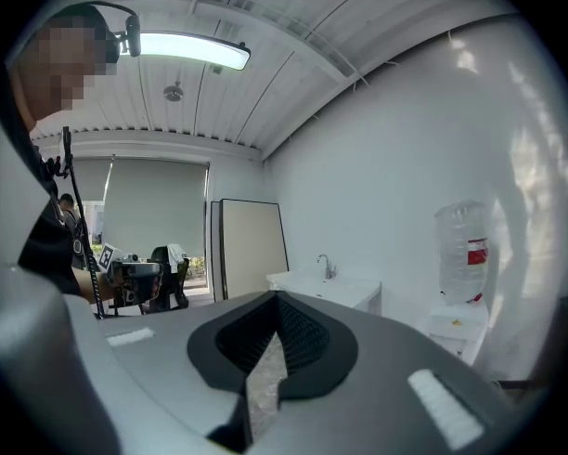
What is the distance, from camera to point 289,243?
2037 millimetres

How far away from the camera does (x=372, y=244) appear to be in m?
1.07

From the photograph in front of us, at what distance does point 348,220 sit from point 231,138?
2.26m

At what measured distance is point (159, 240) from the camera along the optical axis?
170.0 cm

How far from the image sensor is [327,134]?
1421 millimetres

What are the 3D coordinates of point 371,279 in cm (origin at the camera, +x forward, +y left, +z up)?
(106.4, -75.4, -45.5)

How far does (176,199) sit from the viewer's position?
1.90m

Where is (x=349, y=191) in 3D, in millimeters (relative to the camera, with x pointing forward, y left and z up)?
(1251, -629, 339)

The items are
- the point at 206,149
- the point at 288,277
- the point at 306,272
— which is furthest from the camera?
the point at 206,149

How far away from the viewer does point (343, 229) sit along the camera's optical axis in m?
1.31

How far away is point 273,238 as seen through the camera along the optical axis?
2054 millimetres

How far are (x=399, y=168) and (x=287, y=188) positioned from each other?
4.895 ft

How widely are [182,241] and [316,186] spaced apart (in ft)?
7.00

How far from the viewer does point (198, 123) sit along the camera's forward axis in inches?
61.63

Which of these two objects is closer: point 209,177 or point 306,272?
point 306,272

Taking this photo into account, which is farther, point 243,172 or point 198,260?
point 243,172

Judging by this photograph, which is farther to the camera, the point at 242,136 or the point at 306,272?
the point at 242,136

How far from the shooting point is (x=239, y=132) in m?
1.94

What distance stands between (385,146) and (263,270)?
1.92 metres

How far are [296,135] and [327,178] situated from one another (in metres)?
1.00

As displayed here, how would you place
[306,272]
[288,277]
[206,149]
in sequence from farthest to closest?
[206,149], [306,272], [288,277]

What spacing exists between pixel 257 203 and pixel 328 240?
1.18m

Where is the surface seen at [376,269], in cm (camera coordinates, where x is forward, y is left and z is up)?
(103.7, -77.3, -35.8)
